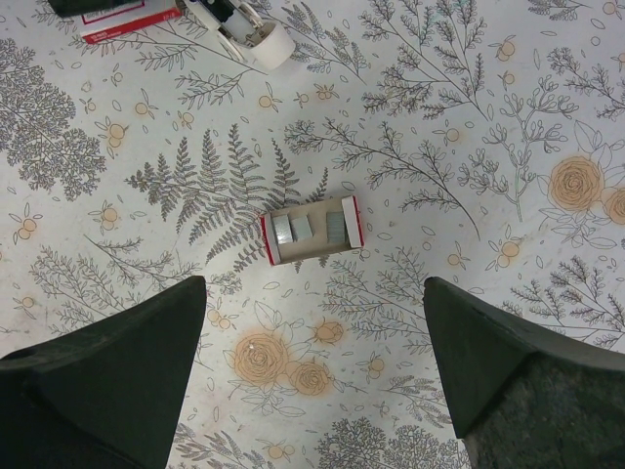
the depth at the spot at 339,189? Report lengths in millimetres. 276 mm
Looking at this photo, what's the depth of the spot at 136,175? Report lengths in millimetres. 275 mm
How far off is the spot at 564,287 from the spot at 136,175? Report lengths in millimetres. 327 mm
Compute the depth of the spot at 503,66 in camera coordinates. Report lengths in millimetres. 265 mm
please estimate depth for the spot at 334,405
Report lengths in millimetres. 294 mm
